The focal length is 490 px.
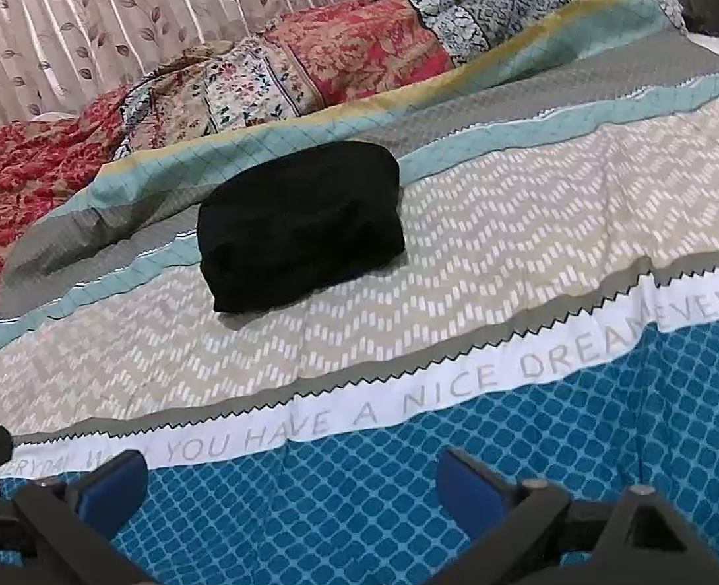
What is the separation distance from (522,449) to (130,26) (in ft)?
5.001

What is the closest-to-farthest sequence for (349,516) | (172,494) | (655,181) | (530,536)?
(530,536)
(349,516)
(172,494)
(655,181)

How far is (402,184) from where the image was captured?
1.822 feet

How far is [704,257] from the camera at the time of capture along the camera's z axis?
0.274 m

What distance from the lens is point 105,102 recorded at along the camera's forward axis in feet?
3.417

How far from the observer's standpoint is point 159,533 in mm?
264

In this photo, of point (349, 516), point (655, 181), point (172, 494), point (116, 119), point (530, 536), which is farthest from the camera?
point (116, 119)

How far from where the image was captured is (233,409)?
352mm

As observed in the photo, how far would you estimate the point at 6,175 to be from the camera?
3.193 ft

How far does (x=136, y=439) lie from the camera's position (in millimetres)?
358

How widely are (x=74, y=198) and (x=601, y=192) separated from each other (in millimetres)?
928

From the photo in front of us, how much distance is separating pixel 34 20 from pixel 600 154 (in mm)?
1583

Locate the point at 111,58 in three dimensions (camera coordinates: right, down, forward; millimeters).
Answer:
(-733, -751, 1249)

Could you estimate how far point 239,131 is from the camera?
74.9cm

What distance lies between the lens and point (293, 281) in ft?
1.440

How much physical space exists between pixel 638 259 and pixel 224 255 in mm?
334

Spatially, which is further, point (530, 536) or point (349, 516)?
point (349, 516)

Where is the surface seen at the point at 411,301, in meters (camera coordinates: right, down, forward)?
(0.041, 0.007, 0.379)

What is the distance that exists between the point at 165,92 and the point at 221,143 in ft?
1.311

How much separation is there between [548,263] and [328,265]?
0.193m

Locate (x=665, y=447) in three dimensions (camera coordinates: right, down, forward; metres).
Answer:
(0.145, 0.066, 0.186)

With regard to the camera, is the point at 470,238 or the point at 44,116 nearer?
the point at 470,238
